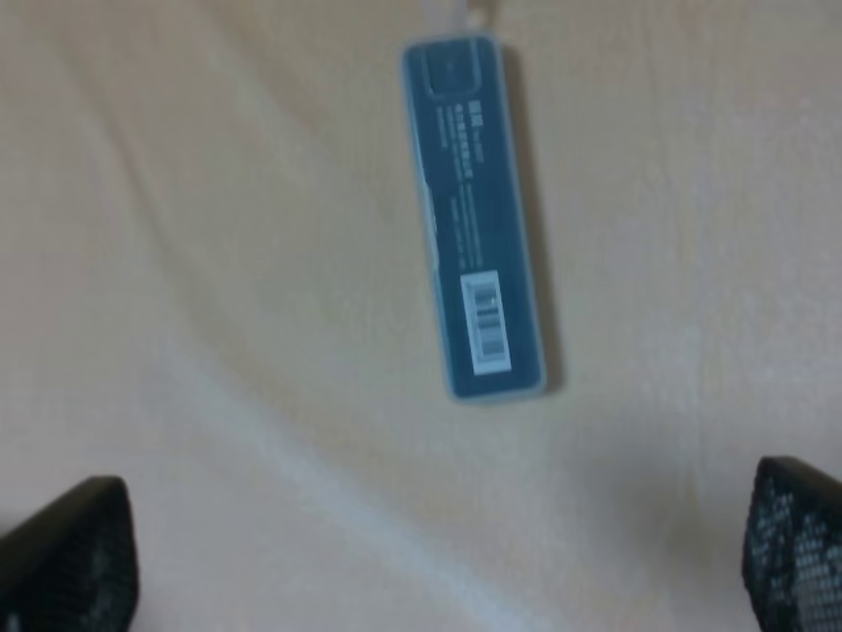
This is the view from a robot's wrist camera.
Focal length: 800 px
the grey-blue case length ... 12.2 cm
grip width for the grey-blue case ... 3.2 cm
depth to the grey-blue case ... 27.0 cm
